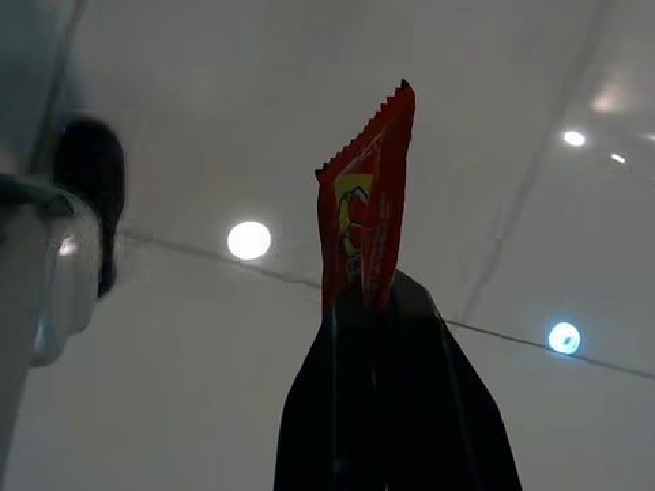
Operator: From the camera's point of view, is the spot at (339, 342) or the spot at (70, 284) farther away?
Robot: The spot at (70, 284) is further away.
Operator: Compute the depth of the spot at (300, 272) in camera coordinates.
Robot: Looks like 691 mm.
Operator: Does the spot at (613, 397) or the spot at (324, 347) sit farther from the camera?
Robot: The spot at (613, 397), it's more distant.
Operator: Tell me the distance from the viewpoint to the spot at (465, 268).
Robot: I'd say 763 mm.
